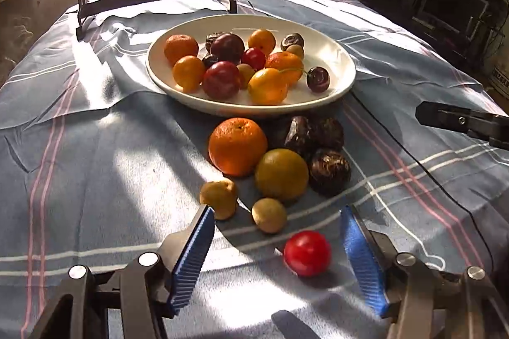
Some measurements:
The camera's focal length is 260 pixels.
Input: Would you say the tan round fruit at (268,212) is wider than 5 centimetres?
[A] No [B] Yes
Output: [A]
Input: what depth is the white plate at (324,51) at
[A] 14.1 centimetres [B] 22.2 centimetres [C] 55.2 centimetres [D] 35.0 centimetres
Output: [D]
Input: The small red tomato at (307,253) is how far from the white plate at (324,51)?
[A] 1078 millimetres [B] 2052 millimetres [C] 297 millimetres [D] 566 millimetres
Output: [C]
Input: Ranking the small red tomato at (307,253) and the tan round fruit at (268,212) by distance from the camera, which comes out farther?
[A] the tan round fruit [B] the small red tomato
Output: [A]
